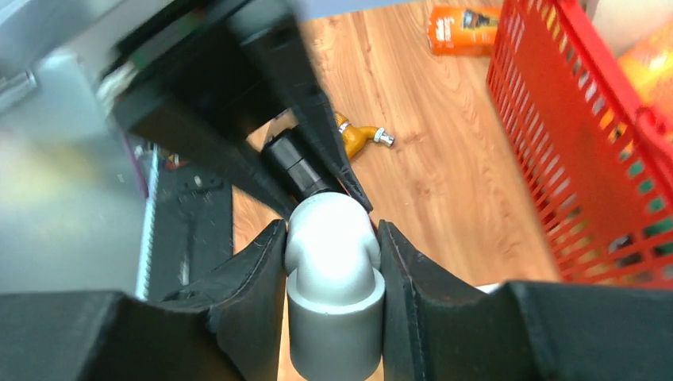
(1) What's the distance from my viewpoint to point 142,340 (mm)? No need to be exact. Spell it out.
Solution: Forty millimetres.
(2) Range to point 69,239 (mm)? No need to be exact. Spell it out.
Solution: Four hundred ninety-two millimetres.
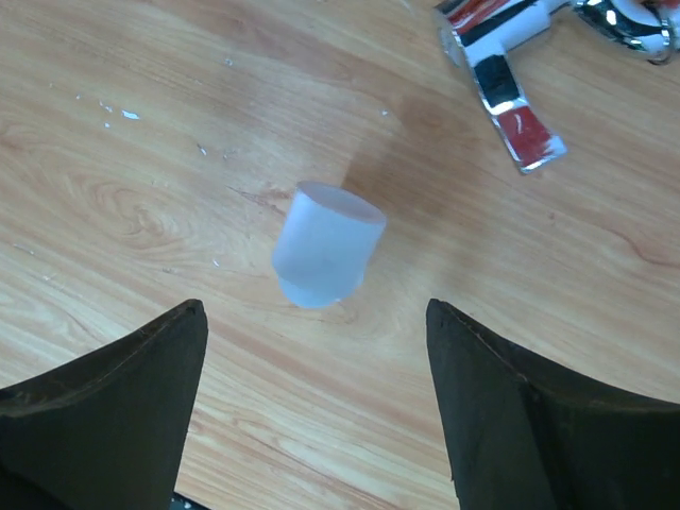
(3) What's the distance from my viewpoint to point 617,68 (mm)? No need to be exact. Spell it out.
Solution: One hundred seventy millimetres.
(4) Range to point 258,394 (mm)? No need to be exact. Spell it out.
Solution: Two hundred forty-five millimetres.
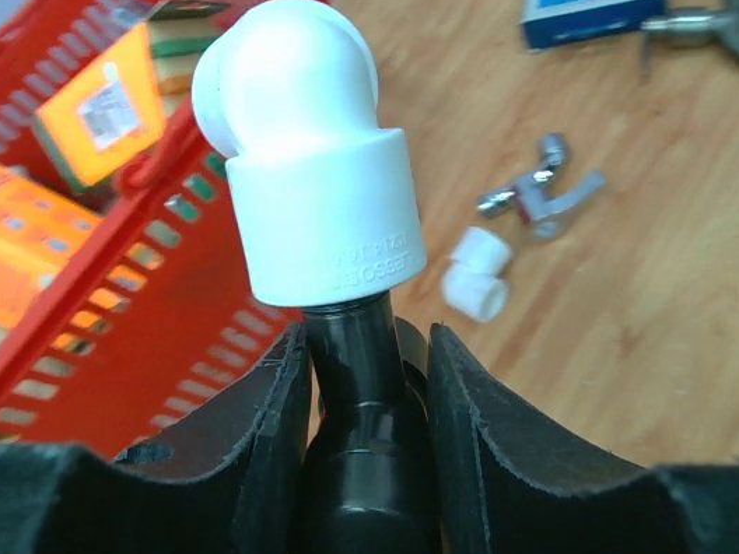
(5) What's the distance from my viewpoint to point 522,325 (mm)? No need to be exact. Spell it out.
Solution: Four hundred twenty-five millimetres.
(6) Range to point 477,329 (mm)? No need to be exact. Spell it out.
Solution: Four hundred forty-one millimetres.
